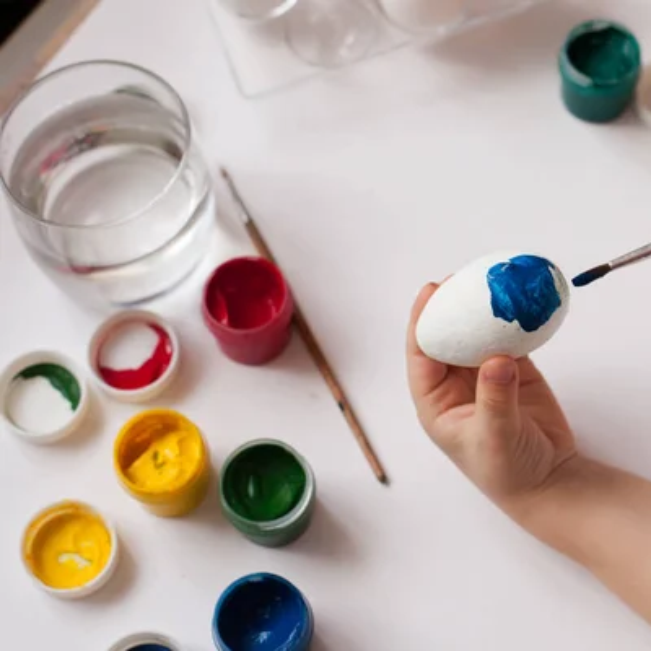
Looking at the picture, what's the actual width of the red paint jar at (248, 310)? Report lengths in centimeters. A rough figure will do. The red paint jar at (248, 310): about 4 centimeters.
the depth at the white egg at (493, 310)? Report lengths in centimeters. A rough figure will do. I'd say 59 centimeters.
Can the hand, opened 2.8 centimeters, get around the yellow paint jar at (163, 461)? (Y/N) N
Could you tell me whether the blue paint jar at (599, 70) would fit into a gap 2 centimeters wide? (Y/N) N
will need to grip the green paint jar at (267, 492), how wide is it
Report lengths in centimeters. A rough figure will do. 4 centimeters wide.
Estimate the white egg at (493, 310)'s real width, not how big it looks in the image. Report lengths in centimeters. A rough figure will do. Something like 4 centimeters.
